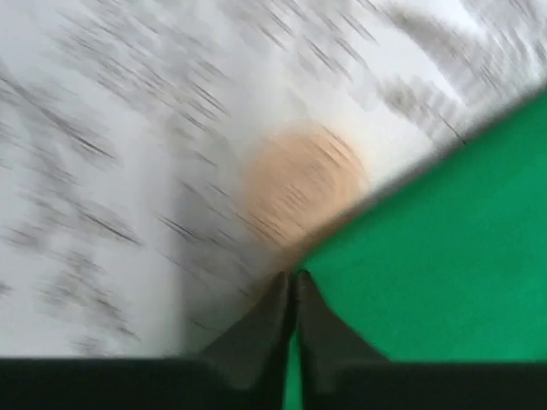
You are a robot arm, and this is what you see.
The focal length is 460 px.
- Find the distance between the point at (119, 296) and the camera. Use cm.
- It's roughly 14.3 centimetres from the lens.
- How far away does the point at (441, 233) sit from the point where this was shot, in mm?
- 153 millimetres from the camera.
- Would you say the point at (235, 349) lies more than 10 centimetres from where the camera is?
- Nope.
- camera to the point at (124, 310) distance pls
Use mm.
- About 145 millimetres.
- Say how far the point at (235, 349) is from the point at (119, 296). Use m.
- Around 0.071 metres, point to point.
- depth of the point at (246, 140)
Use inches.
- The camera is 5.3 inches from the point at (246, 140).
